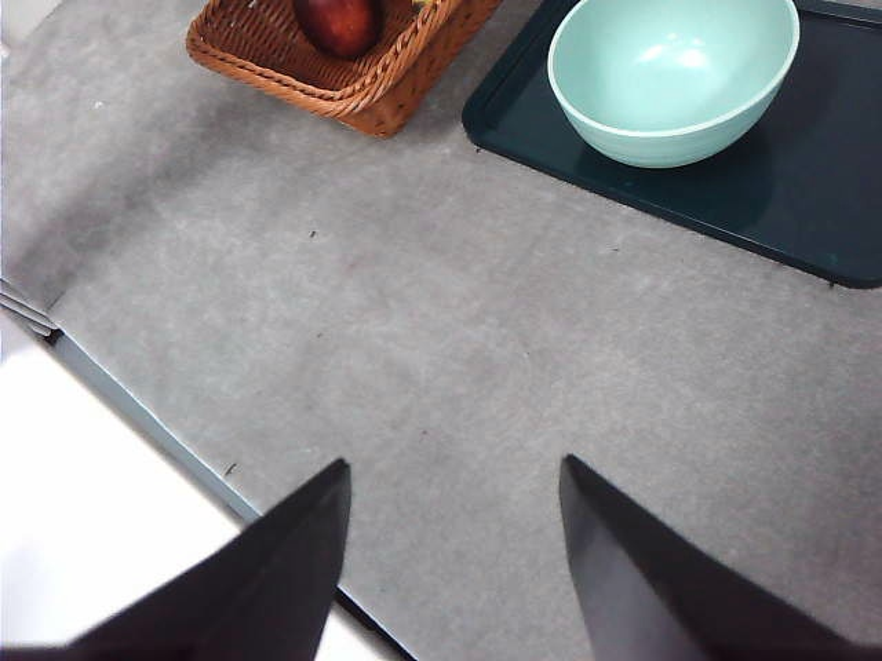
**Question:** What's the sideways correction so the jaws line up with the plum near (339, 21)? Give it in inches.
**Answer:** left by 3.0in

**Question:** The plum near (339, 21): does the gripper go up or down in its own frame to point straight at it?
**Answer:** up

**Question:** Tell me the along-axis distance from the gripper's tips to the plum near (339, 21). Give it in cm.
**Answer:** 37.1cm

